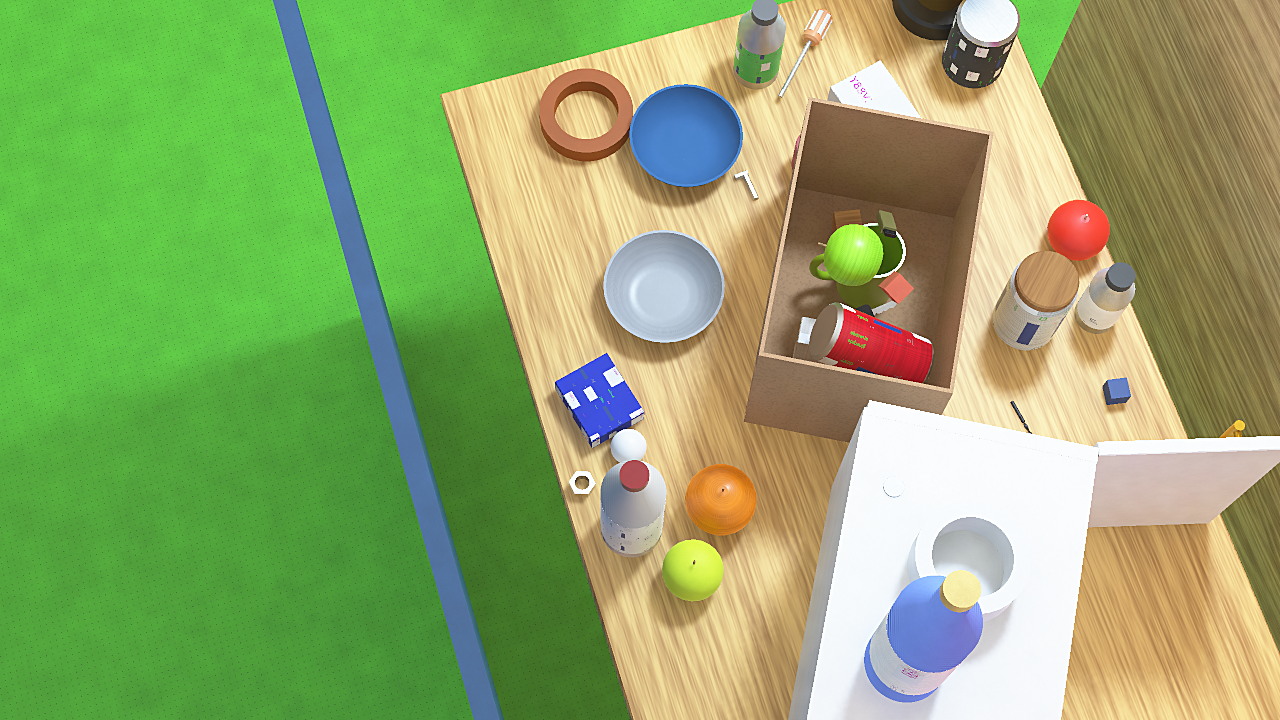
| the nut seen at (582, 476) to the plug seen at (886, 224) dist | 0.4 meters |
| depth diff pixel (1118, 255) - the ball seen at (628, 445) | 0.6 meters |
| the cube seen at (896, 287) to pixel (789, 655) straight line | 0.4 meters |
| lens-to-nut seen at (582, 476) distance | 2.1 meters |
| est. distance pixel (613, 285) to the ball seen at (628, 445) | 0.2 meters |
